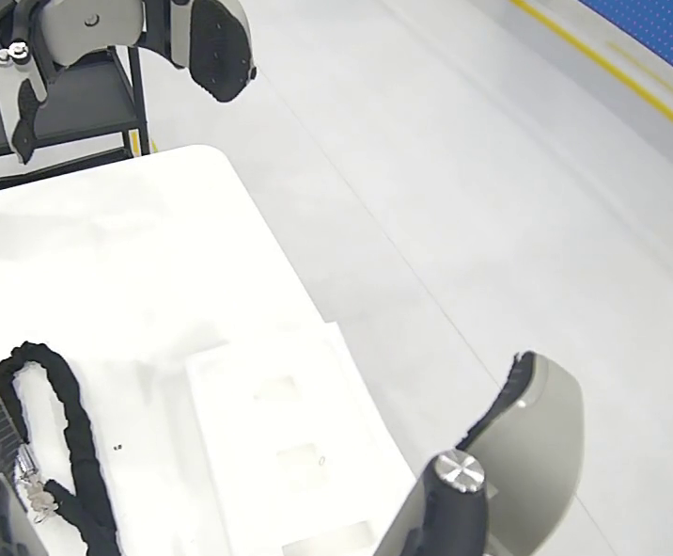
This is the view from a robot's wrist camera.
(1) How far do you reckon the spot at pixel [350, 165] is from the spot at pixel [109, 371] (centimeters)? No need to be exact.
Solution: 147cm
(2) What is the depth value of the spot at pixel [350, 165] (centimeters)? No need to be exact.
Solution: 184cm
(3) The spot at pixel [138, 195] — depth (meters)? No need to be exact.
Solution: 0.69m
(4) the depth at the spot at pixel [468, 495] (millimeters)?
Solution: 81mm
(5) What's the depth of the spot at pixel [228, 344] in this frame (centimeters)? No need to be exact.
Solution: 57cm
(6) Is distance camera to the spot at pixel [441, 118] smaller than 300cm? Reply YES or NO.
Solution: YES
